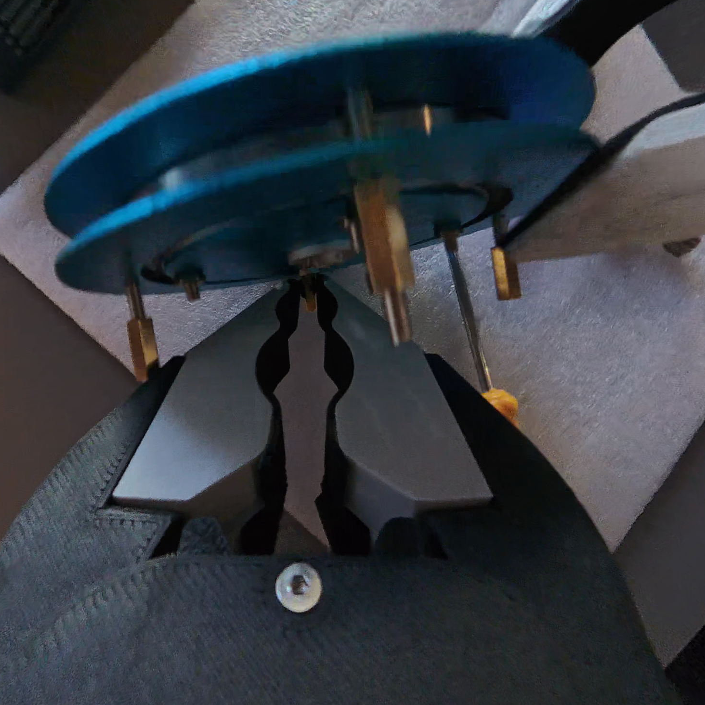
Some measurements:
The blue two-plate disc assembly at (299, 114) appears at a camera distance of 1.8in.
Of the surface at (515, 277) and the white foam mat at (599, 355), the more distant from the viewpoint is the white foam mat at (599, 355).
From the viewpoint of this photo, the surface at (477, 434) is 3.2in away.
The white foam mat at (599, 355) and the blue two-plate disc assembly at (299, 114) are 6.5in apart.
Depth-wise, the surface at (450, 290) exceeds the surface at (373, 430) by 3.4in.
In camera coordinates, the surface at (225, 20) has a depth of 6.2in.
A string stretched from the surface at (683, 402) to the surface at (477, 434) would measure 5.6in.
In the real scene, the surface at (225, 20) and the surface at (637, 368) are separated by 9.2in, point to point.
